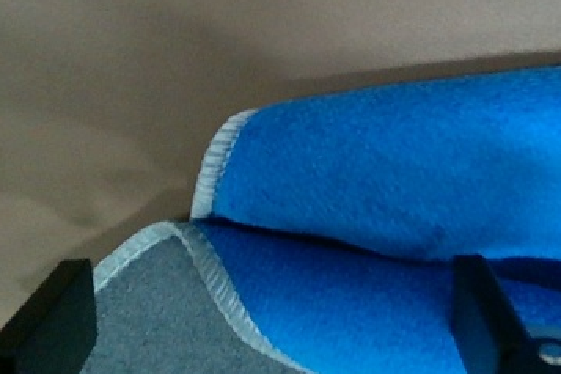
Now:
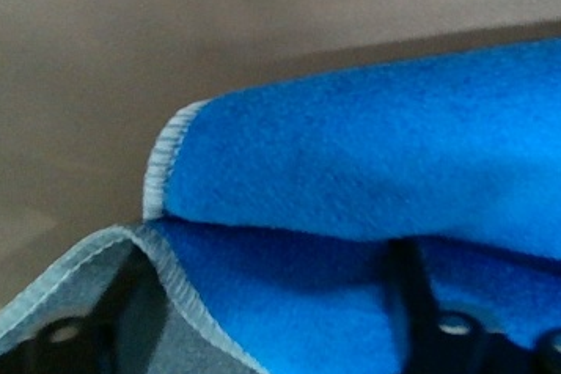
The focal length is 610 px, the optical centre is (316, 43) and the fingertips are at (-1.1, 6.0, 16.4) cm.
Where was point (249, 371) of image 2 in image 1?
[280, 369]
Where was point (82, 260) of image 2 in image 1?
[130, 256]
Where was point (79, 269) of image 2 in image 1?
[127, 265]
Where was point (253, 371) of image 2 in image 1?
[285, 368]
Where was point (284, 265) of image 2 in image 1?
[318, 267]
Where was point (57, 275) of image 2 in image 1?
[107, 271]
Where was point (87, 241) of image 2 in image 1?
[135, 237]
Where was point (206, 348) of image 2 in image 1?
[241, 347]
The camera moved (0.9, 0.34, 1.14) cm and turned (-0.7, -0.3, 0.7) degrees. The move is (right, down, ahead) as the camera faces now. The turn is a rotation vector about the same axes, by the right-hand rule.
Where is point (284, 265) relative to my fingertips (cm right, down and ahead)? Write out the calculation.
Match in image 1: (318, 267)
Lens distortion: small
With the camera's turn undone = (318, 267) rotated by (0.7, 0.3, -0.7) degrees = (324, 259)
Disparity in x = 324 - 284 = 40 px
Pixels from centre = 324 - 316 = 8 px
Depth = (focal length * move right - pixels from centre * move ahead) / disparity = (610 * 0.9 - 8 * 1.14) / 40 = (549 - 9.12) / 40 = 539.88 / 40 = 13.5 cm
Right of the camera = (x - centre x) * depth / focal length = (284 - 316) * 13.5 / 610 = -0.7 cm
Down from the camera = (y - centre y) * depth / focal length = (265 - 43) * 13.5 / 610 = 4.9 cm
Offset = (right, down, depth) - fingertips = (-0.7, 4.9, 13.5) - (-1.1, 6.0, 16.4) = (0.4, -1.1, -2.9) cm
Would the fingertips close on that exact spot? maybe
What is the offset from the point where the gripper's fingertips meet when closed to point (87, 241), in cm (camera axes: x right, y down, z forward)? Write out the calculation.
Match in image 1: (135, 237)
Lens distortion: small
With the camera's turn undone = (135, 237) rotated by (0.7, 0.3, -0.7) degrees = (141, 231)
Disparity in x = 141 - 87 = 54 px
Pixels from centre = 141 - 316 = -175 px
Depth = (focal length * move right - pixels from centre * move ahead) / disparity = (610 * 0.9 - (-175) * 1.14) / 54 = (549 - (-199.5)) / 54 = 748.5 / 54 = 13.9 cm
Right of the camera = (x - centre x) * depth / focal length = (87 - 316) * 13.9 / 610 = -5.2 cm
Down from the camera = (y - centre y) * depth / focal length = (241 - 43) * 13.9 / 610 = 4.5 cm
Offset = (right, down, depth) - fingertips = (-5.2, 4.5, 13.9) - (-1.1, 6.0, 16.4) = (-4.1, -1.5, -2.5) cm
Would the fingertips close on that exact spot? maybe
